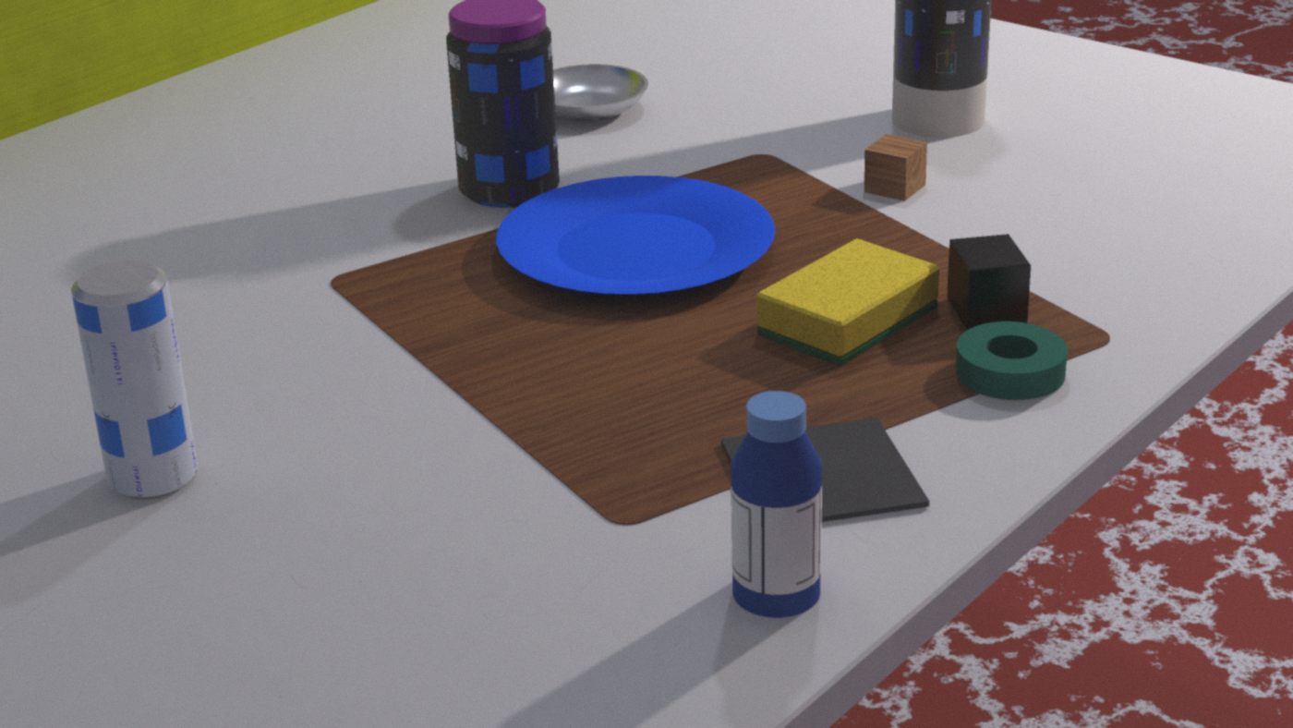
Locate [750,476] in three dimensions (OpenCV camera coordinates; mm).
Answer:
(53, 57, 1025)

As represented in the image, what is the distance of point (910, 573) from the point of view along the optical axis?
109.1 cm

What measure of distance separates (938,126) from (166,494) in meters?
0.728

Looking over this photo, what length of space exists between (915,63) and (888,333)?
14.17 inches

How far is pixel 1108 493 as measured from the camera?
7.708ft

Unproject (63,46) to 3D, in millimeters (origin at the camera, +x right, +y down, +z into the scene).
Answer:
(-494, -268, 1705)

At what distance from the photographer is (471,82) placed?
1481 millimetres

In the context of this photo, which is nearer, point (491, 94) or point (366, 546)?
point (366, 546)

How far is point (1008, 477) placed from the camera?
117.3 centimetres

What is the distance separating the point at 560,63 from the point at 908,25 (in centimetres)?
35.3

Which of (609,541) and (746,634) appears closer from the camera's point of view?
(746,634)

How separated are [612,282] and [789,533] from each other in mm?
396

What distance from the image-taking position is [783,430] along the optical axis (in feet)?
3.327

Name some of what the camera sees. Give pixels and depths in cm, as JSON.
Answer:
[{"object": "can", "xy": [135, 378], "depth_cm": 113.9}, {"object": "sponge", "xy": [847, 301], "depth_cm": 130.4}]

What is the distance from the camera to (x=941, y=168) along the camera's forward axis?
1569mm

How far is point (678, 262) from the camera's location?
1.425 meters

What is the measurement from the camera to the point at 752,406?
1024 mm
